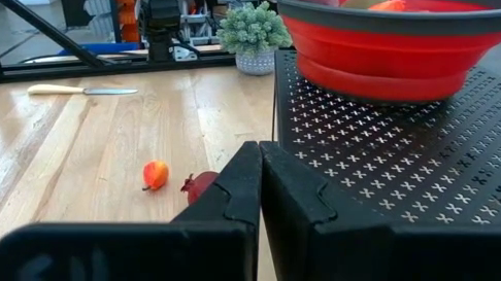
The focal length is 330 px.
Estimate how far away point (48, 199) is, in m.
0.38
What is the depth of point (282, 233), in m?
0.08
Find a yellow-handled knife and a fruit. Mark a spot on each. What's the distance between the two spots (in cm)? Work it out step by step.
Yellow-handled knife: pixel (42, 89), depth ≈ 65.9 cm
Fruit: pixel (155, 171), depth ≈ 38.7 cm
Difference in the image plane ≈ 29.9 cm
Depth difference = 65.9 - 38.7 = 27.2 cm
Straight-line distance = sqrt(difference in the image plane^2 + depth difference^2) = sqrt(29.9^2 + 27.2^2) = 40.4 cm
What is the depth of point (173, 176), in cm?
41.1
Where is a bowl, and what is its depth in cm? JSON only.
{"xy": [379, 56], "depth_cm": 23.0}
